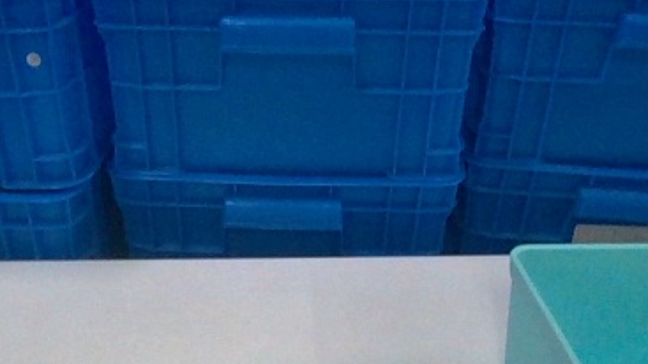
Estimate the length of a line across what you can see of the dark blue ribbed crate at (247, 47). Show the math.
True size ≈ 29.0 cm
Opposite edges: (106, 47), (472, 47)
Apparent size = 472 - 106 = 366 px
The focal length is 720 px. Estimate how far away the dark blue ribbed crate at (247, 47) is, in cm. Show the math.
Depth = focal length · true size / apparent size = 720 · 29.0 / 366 = 57.0 cm
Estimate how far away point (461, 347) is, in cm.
50.2
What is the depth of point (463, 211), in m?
0.690
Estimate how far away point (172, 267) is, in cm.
59.0
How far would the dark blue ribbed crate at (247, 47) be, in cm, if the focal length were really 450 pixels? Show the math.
Depth = focal length · true size / apparent size = 450 · 29.0 / 366 = 35.7 cm
